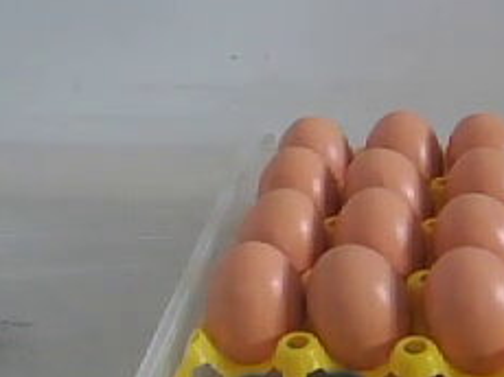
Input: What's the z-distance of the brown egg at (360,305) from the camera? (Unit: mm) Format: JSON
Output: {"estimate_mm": 424}
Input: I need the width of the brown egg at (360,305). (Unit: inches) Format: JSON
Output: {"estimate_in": 1.8}
